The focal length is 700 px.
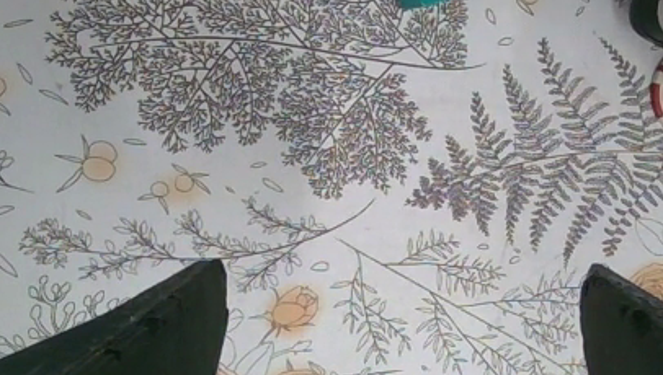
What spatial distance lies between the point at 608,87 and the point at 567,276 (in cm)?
8.8

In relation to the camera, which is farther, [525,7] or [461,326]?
[461,326]

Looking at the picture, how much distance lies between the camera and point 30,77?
255 millimetres

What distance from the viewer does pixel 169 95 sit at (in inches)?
10.43

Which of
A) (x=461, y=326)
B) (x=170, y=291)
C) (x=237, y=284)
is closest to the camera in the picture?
(x=170, y=291)

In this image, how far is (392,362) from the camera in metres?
0.303

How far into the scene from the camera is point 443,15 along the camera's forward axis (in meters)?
0.278

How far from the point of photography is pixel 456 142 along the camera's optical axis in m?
0.290

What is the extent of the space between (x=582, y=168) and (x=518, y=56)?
6.0 cm

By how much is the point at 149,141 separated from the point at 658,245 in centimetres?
23.3

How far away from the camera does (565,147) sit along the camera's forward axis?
0.300 m

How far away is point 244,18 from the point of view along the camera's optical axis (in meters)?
0.264

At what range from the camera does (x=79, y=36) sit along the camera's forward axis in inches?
10.06

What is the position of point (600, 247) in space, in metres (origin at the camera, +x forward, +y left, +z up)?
(0.313, -0.124, -0.028)

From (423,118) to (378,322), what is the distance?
0.088 meters

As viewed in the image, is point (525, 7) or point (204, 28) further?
point (525, 7)

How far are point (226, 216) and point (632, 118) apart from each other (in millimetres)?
183

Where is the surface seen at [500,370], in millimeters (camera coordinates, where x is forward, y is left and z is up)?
(315, -78, -84)

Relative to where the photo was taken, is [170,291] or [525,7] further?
[525,7]

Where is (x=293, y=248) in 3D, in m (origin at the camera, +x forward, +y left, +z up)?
(0.285, 0.015, -0.024)

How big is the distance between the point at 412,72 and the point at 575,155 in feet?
0.278

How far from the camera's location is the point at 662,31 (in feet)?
0.872

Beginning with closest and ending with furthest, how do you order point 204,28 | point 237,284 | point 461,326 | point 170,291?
point 170,291 < point 204,28 < point 237,284 < point 461,326
